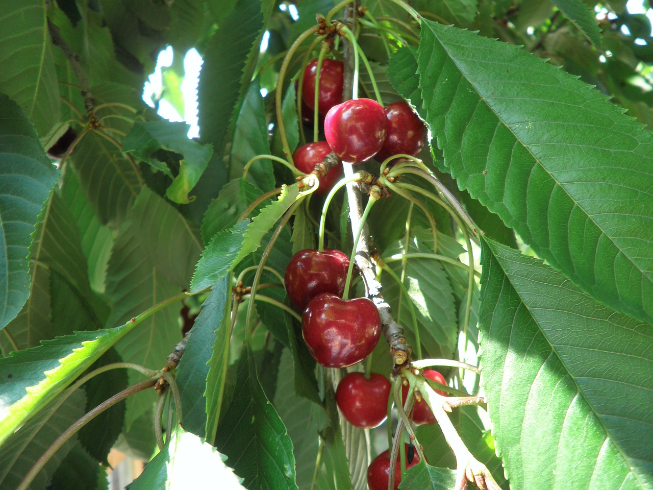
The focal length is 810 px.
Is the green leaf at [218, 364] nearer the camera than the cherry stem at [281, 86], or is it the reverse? Looks like the green leaf.
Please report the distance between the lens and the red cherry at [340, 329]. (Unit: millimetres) I'd estimate 238 mm.
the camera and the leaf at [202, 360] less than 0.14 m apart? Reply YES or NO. NO.
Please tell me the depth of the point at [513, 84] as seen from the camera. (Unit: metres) The point at [513, 84] sits about 0.239 m away.
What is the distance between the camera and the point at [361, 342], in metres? It's about 0.242 m away.
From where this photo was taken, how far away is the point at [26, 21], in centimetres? 28.5 cm or so.
